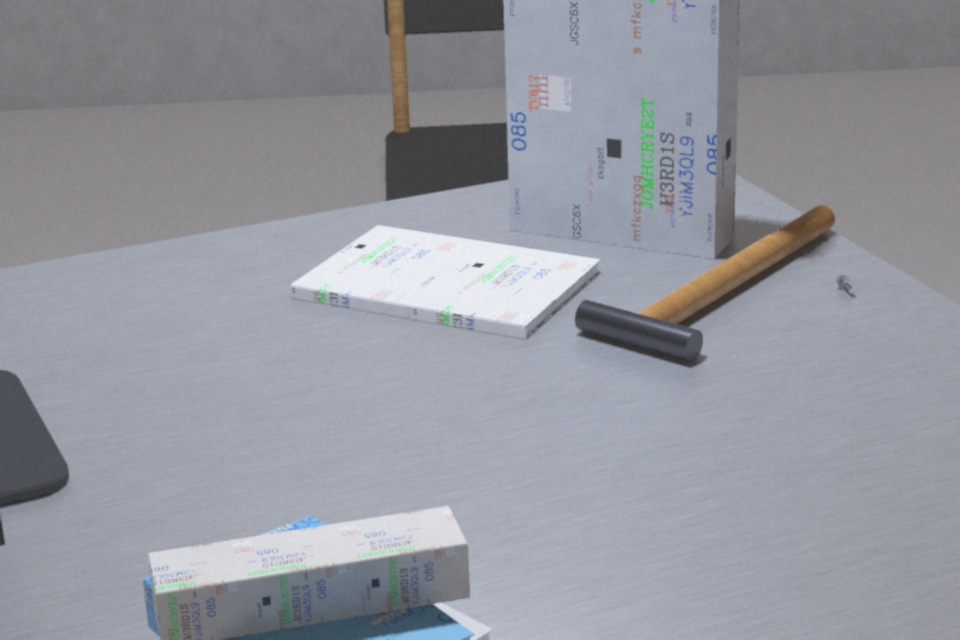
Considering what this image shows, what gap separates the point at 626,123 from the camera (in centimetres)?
171.3

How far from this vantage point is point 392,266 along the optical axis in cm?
170.5

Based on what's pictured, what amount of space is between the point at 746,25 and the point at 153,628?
13.522 feet

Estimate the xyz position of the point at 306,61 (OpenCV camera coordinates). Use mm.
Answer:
(-464, -691, 5025)

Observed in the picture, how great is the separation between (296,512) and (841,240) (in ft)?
2.207

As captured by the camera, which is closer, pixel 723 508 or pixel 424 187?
pixel 723 508

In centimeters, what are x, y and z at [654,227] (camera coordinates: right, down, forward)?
(16.2, -8.6, 174.1)

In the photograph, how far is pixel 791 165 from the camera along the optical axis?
443.3 cm

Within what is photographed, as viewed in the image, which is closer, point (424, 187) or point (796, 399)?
point (796, 399)

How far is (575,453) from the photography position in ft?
4.563

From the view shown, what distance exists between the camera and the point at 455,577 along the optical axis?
1100 millimetres

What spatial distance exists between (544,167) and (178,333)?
387 mm

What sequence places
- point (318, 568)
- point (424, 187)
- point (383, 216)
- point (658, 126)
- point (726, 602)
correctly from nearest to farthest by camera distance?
point (318, 568)
point (726, 602)
point (658, 126)
point (383, 216)
point (424, 187)

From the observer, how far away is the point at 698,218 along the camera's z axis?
1718 mm

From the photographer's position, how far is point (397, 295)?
1643 mm

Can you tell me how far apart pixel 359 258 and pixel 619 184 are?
0.250m

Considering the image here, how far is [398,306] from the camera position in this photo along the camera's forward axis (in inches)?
64.07
